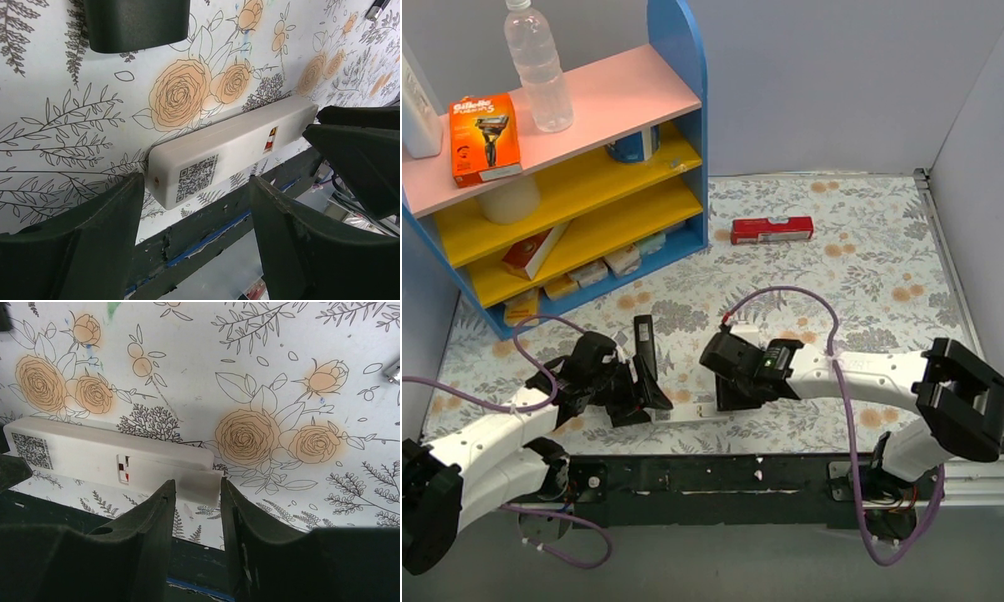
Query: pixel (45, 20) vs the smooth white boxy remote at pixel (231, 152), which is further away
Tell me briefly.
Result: Probably the smooth white boxy remote at pixel (231, 152).
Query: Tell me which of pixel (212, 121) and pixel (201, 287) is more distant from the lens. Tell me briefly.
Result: Pixel (201, 287) lies farther out.
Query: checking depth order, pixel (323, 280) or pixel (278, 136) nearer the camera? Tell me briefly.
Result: Pretty sure it's pixel (323, 280).
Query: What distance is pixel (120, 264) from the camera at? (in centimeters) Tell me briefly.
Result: Around 10.6 cm.
